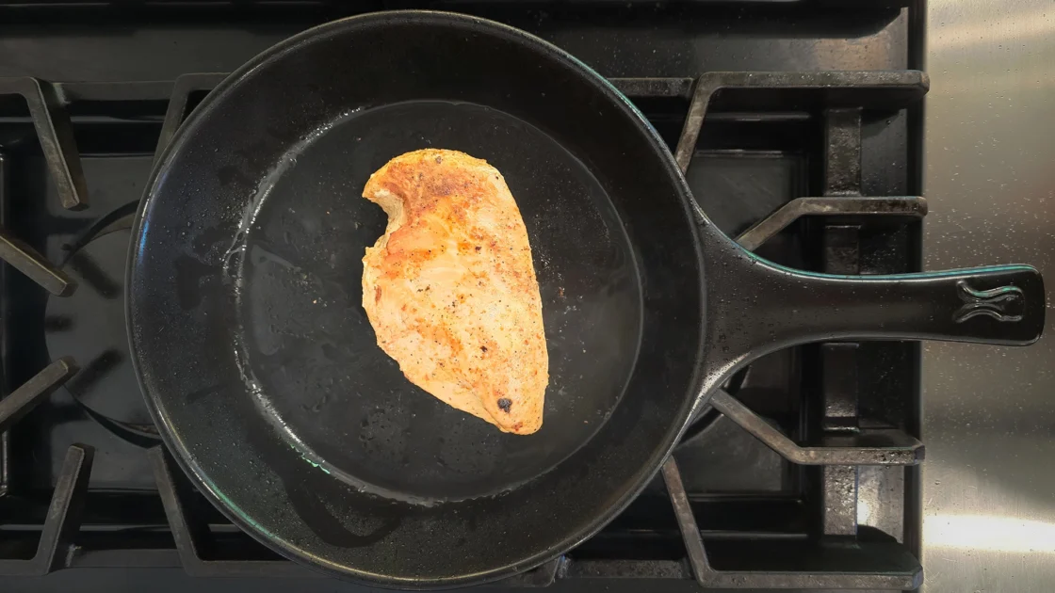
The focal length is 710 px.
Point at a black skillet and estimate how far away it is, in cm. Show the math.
Location: (596, 259)
Edges: (128, 296), (1039, 315)
Apparent size = sqrt((1039 - 128)^2 + (315 - 296)^2) = 911 px
Actual size ≈ 44.0 cm
Distance from the camera = focal length * actual size / apparent size = 710 * 44.0 / 911 = 34.3 cm
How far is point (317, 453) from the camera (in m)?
0.354
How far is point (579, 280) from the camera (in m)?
0.348
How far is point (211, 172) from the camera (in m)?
0.334
